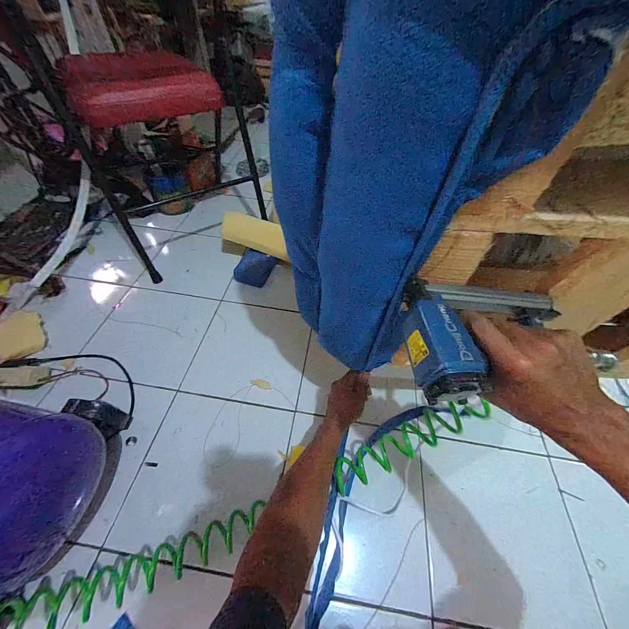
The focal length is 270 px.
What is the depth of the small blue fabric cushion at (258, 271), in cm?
90.8
